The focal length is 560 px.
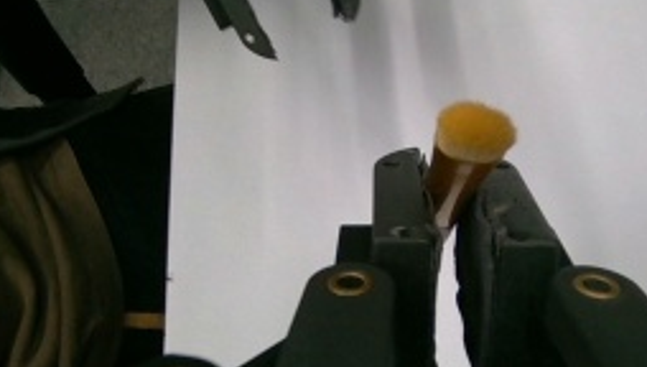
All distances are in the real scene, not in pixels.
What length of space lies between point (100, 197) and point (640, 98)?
1.205ft

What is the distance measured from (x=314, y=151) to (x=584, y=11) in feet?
0.518

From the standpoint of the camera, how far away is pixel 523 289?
7.5cm

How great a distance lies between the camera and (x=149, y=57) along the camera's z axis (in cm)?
109.2

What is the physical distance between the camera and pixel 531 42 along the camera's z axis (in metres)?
0.272

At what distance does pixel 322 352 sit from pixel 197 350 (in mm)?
212

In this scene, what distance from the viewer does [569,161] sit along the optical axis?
9.59 inches

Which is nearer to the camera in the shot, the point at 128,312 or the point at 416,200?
the point at 416,200

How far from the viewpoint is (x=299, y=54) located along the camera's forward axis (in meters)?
0.307

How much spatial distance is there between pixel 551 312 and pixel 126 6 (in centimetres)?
123.7

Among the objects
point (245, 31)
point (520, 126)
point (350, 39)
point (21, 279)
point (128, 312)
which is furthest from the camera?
point (128, 312)

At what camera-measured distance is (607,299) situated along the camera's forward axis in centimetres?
6.6

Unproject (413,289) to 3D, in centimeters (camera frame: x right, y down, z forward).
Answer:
(1.3, 1.5, 7.8)

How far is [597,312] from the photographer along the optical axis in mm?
64

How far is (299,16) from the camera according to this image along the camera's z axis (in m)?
0.318

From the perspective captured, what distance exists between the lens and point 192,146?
0.988ft

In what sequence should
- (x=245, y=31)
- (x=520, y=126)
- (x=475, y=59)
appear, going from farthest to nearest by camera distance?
(x=475, y=59) → (x=520, y=126) → (x=245, y=31)

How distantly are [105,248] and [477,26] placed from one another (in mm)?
290

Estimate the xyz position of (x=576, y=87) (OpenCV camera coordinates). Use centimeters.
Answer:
(12.4, -4.6, 25.6)

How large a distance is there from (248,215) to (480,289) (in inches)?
8.11

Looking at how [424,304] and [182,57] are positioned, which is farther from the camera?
[182,57]

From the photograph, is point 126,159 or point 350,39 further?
point 126,159

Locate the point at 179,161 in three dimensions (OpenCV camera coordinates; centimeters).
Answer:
(-7.4, -1.2, 30.0)
